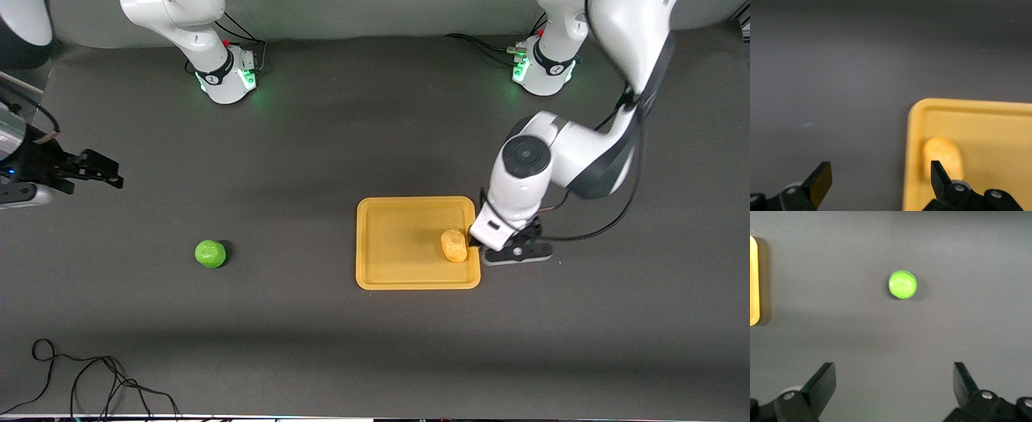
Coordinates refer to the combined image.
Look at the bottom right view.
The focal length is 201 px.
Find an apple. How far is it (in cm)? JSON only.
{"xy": [903, 284], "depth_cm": 51.4}
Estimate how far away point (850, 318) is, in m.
0.598
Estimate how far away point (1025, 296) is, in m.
0.571
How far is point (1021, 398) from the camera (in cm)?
9.9
